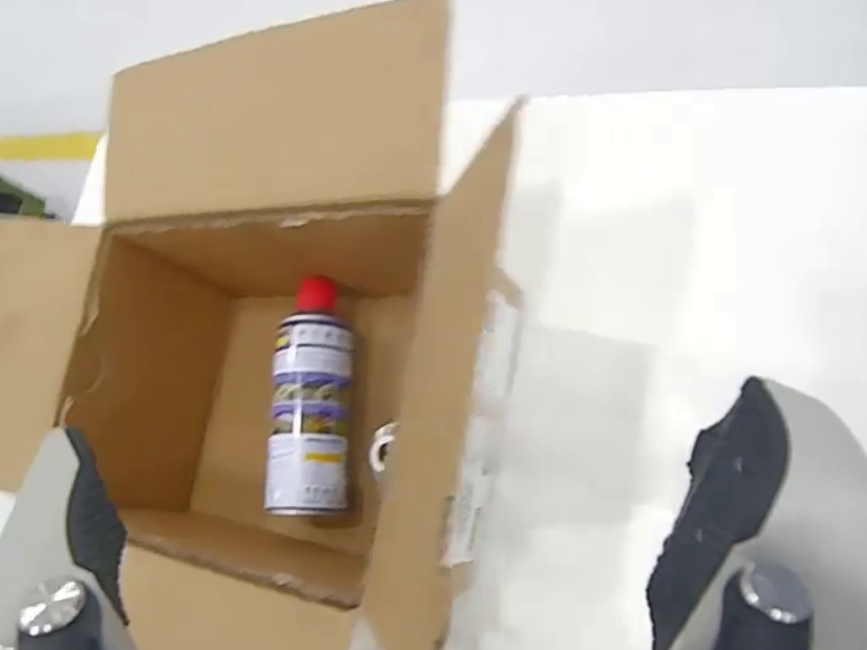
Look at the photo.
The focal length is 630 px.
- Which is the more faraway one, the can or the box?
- the can
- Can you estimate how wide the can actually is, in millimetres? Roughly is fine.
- around 61 mm
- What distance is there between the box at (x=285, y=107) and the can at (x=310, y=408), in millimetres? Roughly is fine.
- around 214 mm
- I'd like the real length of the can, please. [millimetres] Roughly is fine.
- around 197 mm
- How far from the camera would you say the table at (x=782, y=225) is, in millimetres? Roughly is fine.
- around 424 mm
